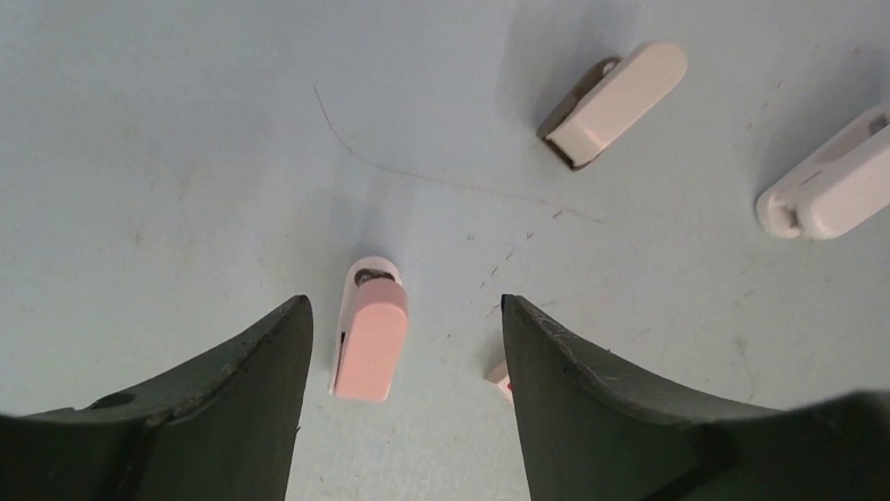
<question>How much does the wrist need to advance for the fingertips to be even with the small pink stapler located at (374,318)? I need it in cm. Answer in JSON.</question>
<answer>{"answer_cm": 1.9}</answer>
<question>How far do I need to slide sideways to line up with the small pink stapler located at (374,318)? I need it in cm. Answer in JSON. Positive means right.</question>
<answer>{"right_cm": -1.3}</answer>
